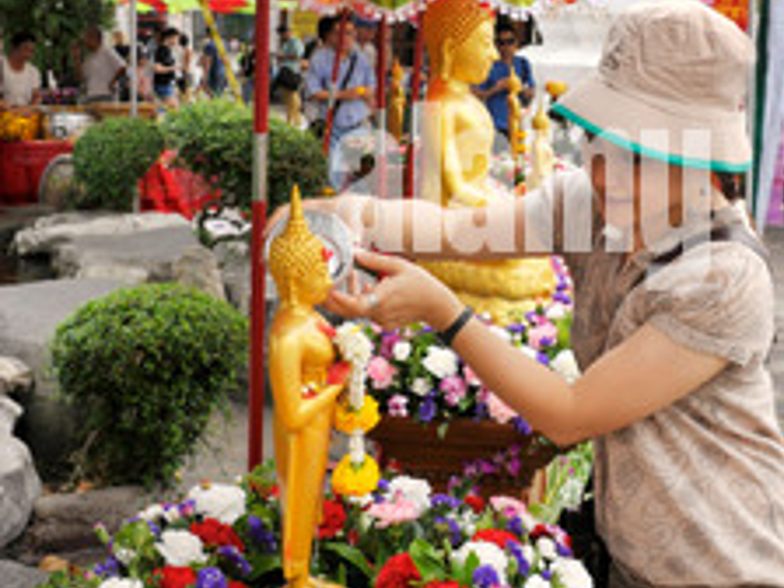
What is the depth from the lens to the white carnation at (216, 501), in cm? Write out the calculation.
Edge pixels: (187, 495), (245, 495)
Actual span across the view ≈ 11.1 cm
Apparent span = 245 - 187 = 58 px
Focal length ≈ 1260 px
Distance from the camera = focal length × actual span / apparent span = 1260 × 11.1 / 58 = 241.1 cm
